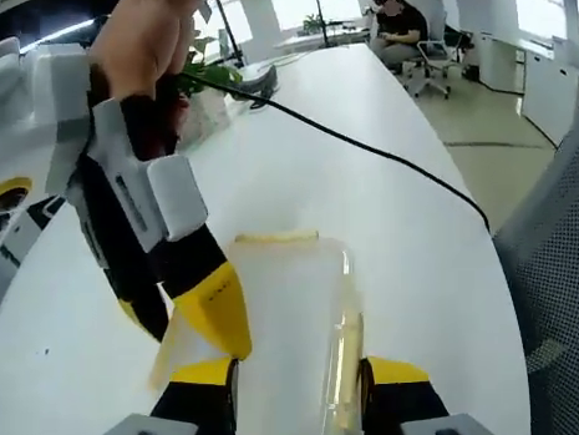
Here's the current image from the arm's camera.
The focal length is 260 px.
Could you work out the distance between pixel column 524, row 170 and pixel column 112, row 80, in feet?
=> 6.9
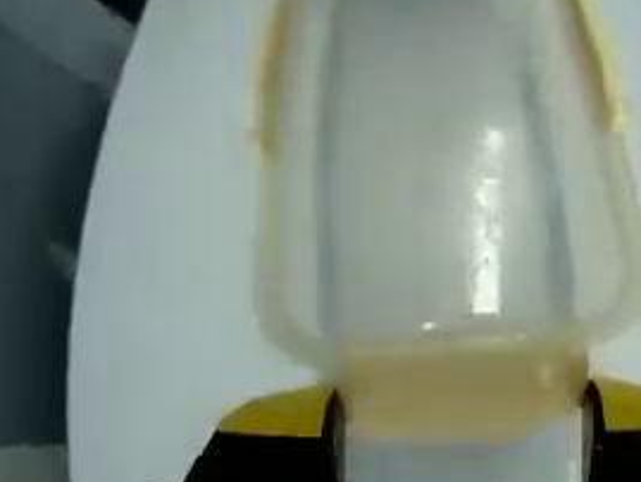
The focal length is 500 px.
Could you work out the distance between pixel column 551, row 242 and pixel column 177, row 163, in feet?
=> 0.6
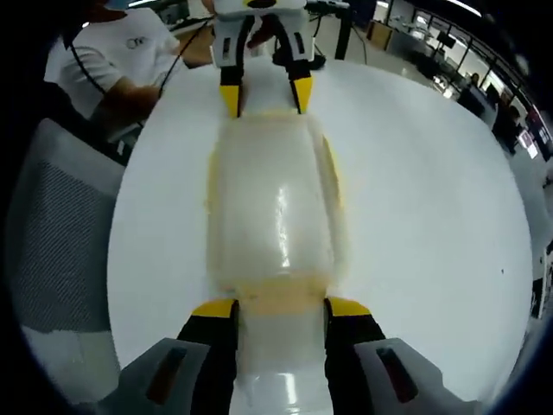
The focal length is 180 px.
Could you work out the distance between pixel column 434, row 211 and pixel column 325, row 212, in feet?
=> 0.5
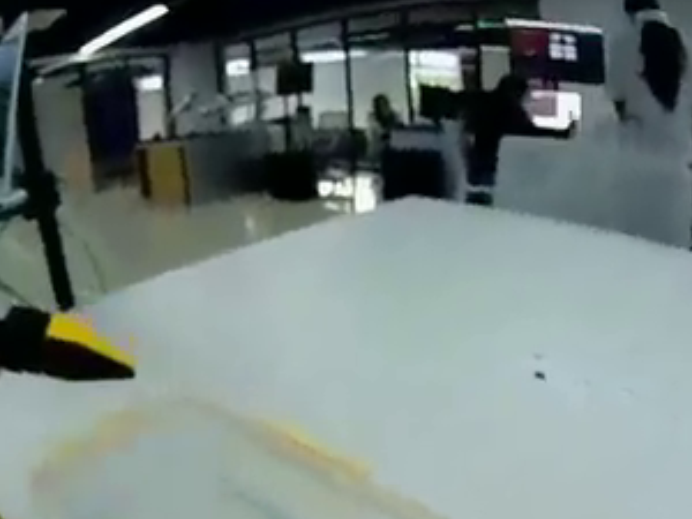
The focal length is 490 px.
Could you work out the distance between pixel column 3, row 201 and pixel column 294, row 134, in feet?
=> 16.2
